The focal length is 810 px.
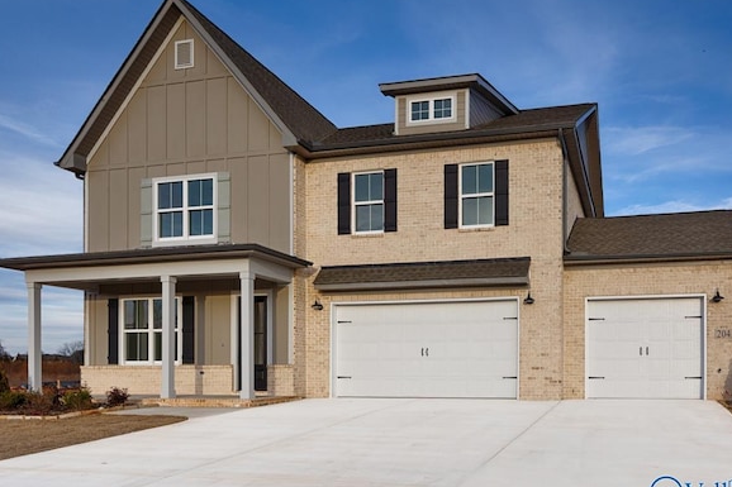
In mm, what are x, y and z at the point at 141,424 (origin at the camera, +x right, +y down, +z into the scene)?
(-3995, 3219, 14456)

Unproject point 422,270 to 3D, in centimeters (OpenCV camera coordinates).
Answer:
(135, 64, 1939)

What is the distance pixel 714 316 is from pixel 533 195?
4.82 metres

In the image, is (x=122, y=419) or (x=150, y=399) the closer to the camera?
(x=122, y=419)

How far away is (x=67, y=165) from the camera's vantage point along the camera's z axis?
21235mm

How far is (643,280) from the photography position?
18.5 meters

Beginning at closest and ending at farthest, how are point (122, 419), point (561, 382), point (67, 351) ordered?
point (122, 419)
point (561, 382)
point (67, 351)

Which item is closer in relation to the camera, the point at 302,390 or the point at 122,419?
the point at 122,419

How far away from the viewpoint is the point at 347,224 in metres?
20.2

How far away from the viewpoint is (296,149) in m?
19.9

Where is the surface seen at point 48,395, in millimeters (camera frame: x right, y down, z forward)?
(-6922, 3317, 17776)

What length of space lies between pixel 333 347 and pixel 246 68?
24.2ft

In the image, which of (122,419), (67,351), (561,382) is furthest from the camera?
(67,351)

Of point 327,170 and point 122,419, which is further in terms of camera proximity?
point 327,170

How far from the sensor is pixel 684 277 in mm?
18212

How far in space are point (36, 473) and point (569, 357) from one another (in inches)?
494

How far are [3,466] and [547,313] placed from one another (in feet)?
39.7

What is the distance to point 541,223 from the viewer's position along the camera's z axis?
18.8 m

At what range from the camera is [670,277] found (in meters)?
18.3

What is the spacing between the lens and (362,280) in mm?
19494

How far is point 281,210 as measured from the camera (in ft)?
65.2

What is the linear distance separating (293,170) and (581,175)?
8.24 metres

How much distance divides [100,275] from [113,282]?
1.90 m
